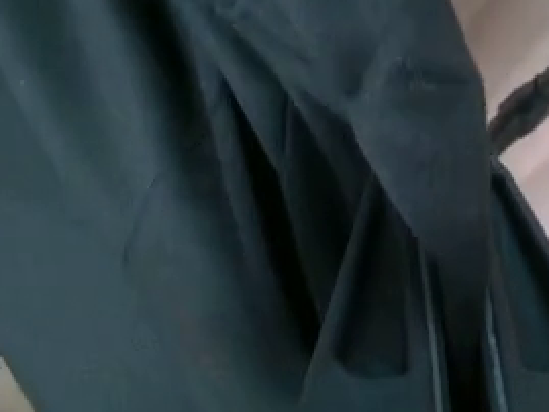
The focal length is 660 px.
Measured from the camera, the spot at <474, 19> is 843 mm away.
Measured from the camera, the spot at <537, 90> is 446 mm away.
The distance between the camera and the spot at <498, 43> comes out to 786 mm.
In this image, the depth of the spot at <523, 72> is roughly 746 mm.
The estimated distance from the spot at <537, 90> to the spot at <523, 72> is 328 mm.
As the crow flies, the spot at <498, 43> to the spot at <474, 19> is 75 mm.
